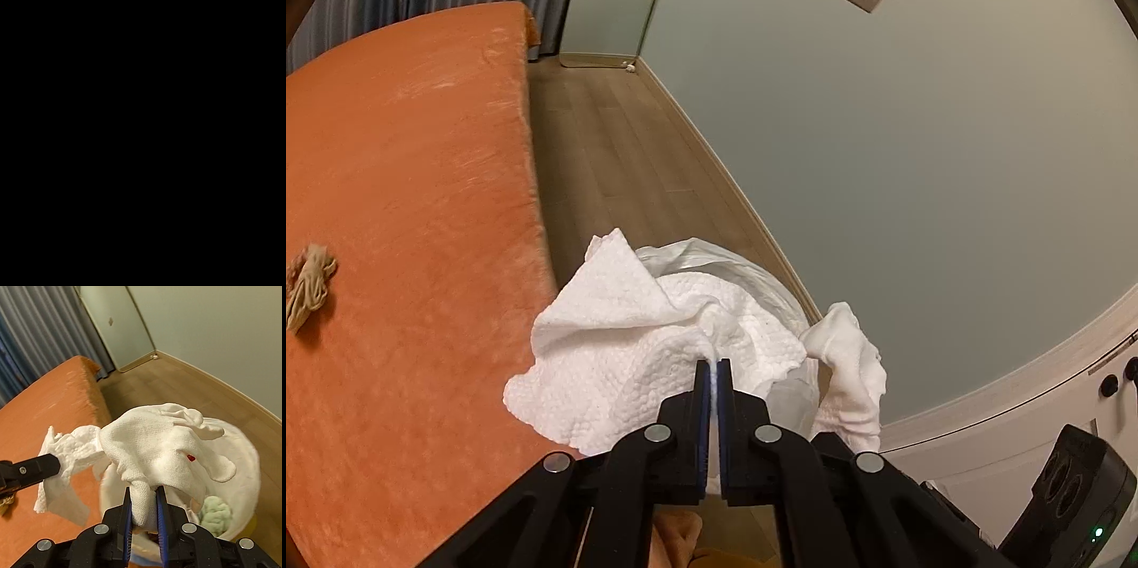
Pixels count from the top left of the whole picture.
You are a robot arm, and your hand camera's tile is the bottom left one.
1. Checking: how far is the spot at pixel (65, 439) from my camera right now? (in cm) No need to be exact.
16cm
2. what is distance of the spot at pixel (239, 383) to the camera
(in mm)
993mm
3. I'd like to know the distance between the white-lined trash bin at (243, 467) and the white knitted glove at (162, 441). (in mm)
189mm
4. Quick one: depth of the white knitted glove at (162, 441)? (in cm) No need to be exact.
12cm
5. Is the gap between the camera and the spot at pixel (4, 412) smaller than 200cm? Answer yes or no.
Yes
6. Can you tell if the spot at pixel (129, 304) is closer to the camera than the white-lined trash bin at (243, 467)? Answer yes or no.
No
